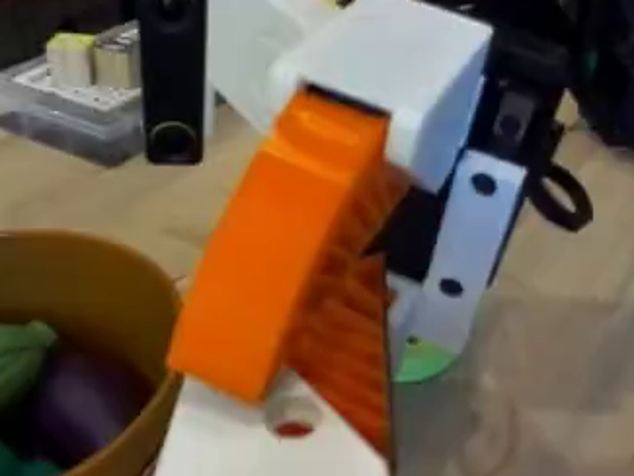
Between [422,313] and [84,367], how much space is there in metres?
0.138

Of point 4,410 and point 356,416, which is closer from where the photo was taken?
point 356,416

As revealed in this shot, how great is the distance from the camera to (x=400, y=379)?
0.367 meters

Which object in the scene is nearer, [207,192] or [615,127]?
[615,127]

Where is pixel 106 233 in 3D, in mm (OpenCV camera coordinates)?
(-134, -3, 473)

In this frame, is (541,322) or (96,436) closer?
(96,436)

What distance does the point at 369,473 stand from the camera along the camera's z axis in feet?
0.304

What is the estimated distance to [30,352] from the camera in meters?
0.276

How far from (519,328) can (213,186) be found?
24.3cm

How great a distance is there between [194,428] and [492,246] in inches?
4.69

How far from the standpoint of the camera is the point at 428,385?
374 mm

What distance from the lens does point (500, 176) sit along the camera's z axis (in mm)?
184

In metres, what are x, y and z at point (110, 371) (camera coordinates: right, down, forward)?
(-0.079, 0.051, 0.281)

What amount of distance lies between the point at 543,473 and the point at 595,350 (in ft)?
0.330

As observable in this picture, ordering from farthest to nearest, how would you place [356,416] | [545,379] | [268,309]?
[545,379], [356,416], [268,309]

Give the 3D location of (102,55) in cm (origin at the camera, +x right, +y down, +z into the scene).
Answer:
(-15.2, -13.0, 52.5)

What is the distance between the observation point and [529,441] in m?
0.346

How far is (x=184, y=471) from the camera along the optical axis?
0.097m

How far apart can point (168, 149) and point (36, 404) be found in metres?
0.122

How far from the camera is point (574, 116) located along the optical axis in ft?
2.169

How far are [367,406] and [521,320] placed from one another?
13.07 inches

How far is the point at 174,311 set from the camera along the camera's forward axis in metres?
0.260

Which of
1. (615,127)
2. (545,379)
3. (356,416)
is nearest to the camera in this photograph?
(356,416)
